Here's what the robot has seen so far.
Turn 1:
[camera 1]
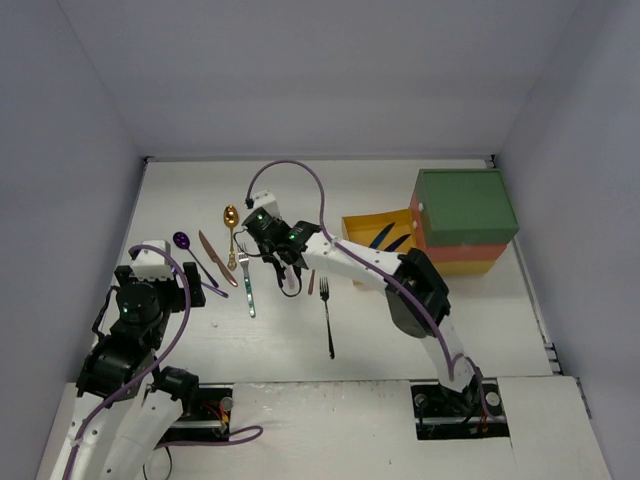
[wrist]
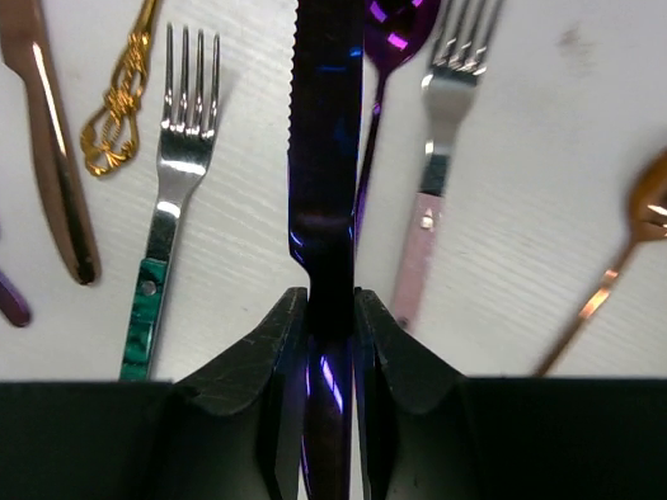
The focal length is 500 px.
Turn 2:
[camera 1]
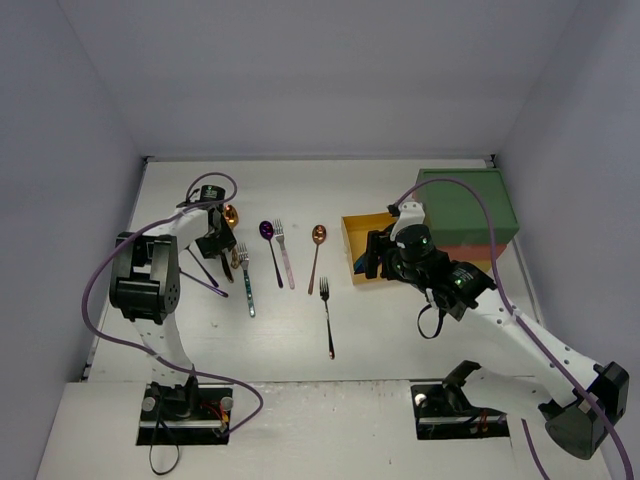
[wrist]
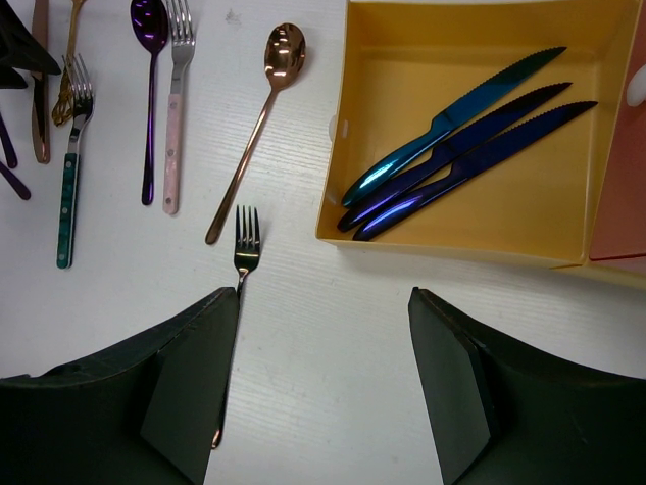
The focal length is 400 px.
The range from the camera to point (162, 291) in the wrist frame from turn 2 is 0.37 metres.
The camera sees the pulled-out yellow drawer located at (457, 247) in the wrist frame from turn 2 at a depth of 0.29 metres.
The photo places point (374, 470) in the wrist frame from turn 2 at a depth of 0.32 metres.
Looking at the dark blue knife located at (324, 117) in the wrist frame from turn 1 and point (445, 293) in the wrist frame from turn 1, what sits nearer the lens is the dark blue knife located at (324, 117) in the wrist frame from turn 1.
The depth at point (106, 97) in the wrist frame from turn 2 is 0.41 metres.
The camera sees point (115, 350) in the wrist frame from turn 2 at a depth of 0.09 metres.
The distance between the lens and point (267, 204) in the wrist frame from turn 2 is 0.36 metres.
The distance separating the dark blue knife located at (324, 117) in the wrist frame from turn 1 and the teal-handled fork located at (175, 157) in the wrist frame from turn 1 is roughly 0.12 metres.
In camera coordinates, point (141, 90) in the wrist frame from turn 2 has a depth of 0.40 metres.
